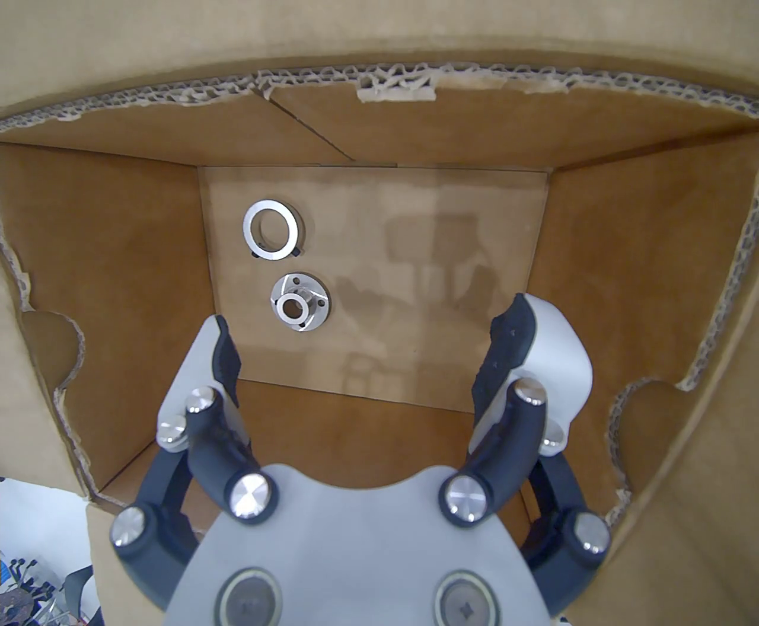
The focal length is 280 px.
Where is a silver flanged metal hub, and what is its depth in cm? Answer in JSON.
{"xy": [314, 296], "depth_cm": 25.5}
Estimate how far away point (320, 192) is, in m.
0.231
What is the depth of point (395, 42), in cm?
6.2
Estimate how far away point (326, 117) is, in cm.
10.3
